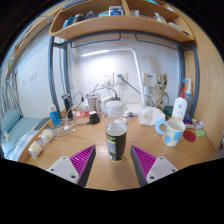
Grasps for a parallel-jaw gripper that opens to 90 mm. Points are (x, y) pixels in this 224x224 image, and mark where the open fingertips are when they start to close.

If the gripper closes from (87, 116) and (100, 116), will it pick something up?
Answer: Yes

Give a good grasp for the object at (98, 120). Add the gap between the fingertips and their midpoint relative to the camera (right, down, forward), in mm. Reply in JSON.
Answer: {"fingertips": [[88, 116], [100, 118]], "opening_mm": 77, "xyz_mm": [-105, 33, 492]}

